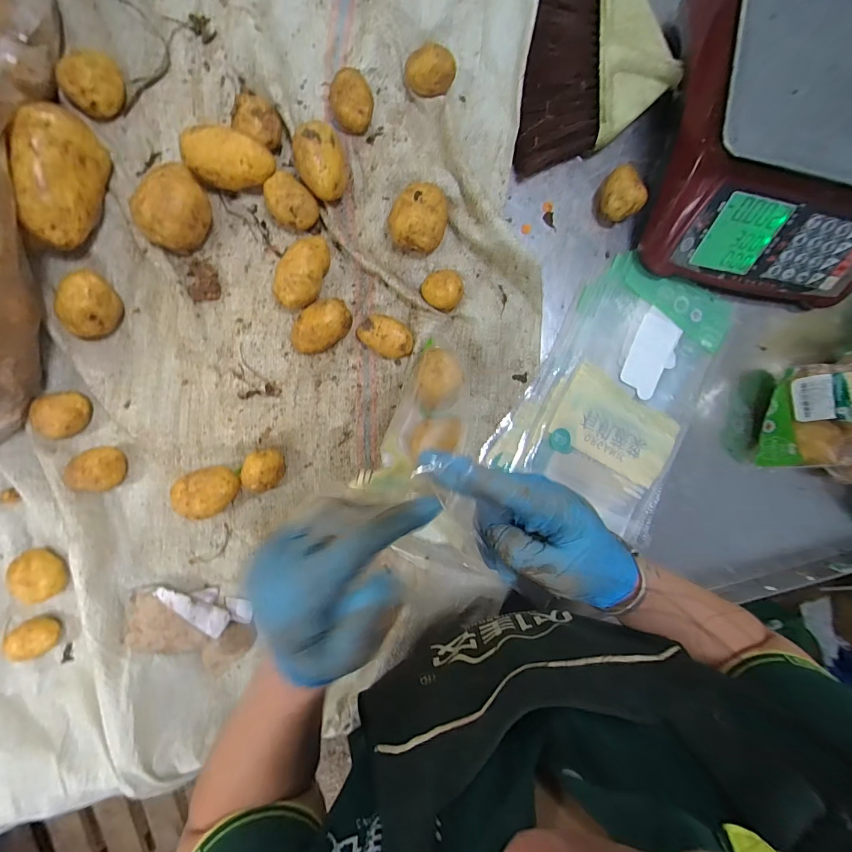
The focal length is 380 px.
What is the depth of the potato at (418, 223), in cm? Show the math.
Endpoints: (422, 182), (422, 255)
Actual size ≈ 8.8 cm
Apparent size = 255 - 182 = 73 px
Depth = focal length * actual size / apparent size = 380 * 8.8 / 73 = 45.8 cm
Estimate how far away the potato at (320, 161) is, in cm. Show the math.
Endpoints: (307, 122), (334, 202)
Actual size ≈ 9.7 cm
Apparent size = sqrt((334 - 307)^2 + (202 - 122)^2) = 84 px
Depth = focal length * actual size / apparent size = 380 * 9.7 / 84 = 43.9 cm
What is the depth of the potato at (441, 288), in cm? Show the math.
Endpoints: (419, 291), (464, 291)
Actual size ≈ 5.5 cm
Apparent size = 464 - 419 = 45 px
Depth = focal length * actual size / apparent size = 380 * 5.5 / 45 = 46.4 cm
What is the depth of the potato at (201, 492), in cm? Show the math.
Endpoints: (170, 490), (240, 490)
Actual size ≈ 8.2 cm
Apparent size = 240 - 170 = 70 px
Depth = focal length * actual size / apparent size = 380 * 8.2 / 70 = 44.5 cm
